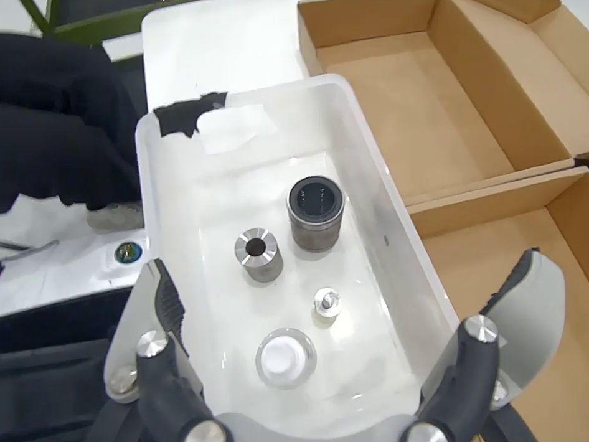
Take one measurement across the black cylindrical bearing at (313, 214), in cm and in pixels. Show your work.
Physical size ≈ 4.6 cm
Edges: (288, 214), (342, 214)
Apparent size = 342 − 288 = 54 px
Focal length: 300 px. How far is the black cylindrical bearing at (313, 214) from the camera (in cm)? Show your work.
Distance = focal length × physical size ÷ apparent size = 300 × 4.6 ÷ 54 = 25.6 cm
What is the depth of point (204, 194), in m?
0.339
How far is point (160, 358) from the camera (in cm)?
7.8
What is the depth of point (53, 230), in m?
0.883
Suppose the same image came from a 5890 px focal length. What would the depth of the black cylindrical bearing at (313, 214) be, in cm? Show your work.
Distance = focal length × physical size ÷ apparent size = 5890 × 4.6 ÷ 54 = 501.7 cm
